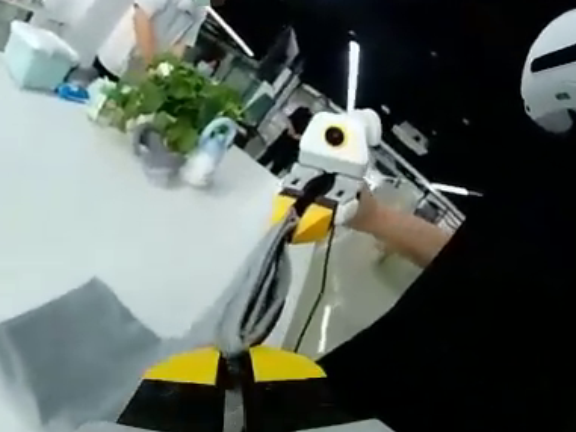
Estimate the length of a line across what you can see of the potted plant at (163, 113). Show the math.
True size ≈ 25.5 cm
Edge pixels: (133, 140), (205, 77)
Size in the image = √((205 − 133)² + (140 − 77)²) = 96 px
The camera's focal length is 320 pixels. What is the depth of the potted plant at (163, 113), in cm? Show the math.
Depth = focal length × true size ÷ size in the image = 320 × 25.5 ÷ 96 = 85.0 cm
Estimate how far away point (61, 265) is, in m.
0.34
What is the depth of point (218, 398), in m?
0.08
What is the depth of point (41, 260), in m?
0.33
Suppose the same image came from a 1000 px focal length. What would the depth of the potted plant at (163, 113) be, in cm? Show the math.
Depth = focal length × true size ÷ size in the image = 1000 × 25.5 ÷ 96 = 265.6 cm
